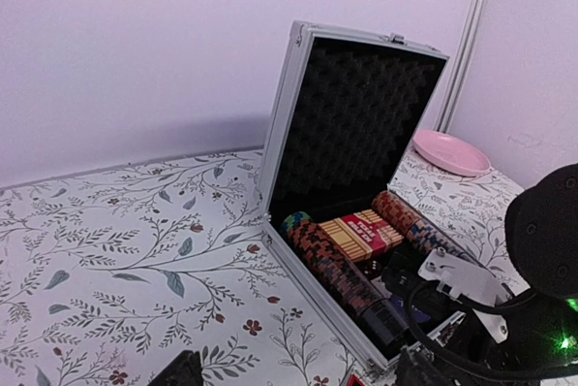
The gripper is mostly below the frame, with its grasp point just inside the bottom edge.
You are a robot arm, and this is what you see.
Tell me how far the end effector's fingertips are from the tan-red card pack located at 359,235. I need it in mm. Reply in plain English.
Distance from the fingertips to the tan-red card pack located at 359,235: 294mm.
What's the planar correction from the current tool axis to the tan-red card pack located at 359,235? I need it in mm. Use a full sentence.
The gripper should go 69mm right and 111mm down.
